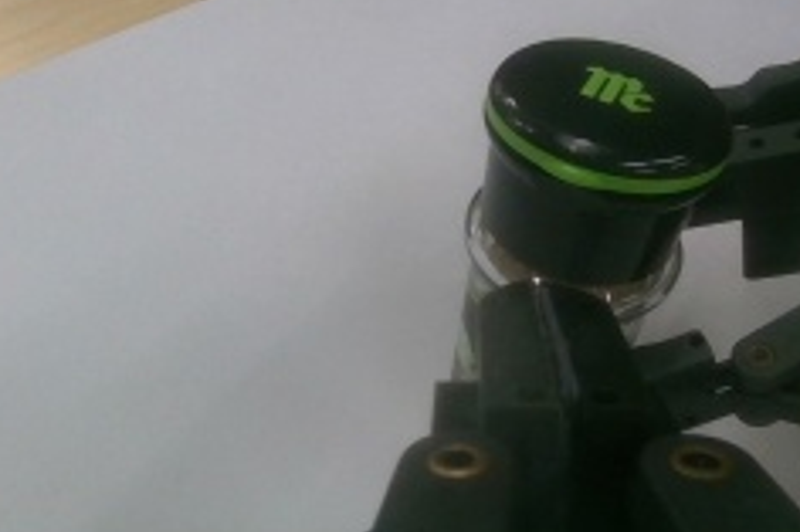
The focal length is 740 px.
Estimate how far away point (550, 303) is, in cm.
9.6
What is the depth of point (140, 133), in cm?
26.1
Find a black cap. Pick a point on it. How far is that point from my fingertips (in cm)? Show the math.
Where the fingertips would meet: pixel (531, 340), depth ≈ 11.2 cm
Black cap: pixel (605, 120), depth ≈ 11.4 cm
Forward = object depth - fingertip depth = 11.4 - 11.2 = 0.2 cm
Right of the fingertips ≈ 1.2 cm
Down from the fingertips ≈ -3.4 cm
Distance = sqrt(forward^2 + right^2 + down^2) = sqrt(0.2^2 + 1.2^2 + (-3.4)^2) = 3.6 cm
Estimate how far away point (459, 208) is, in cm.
25.8
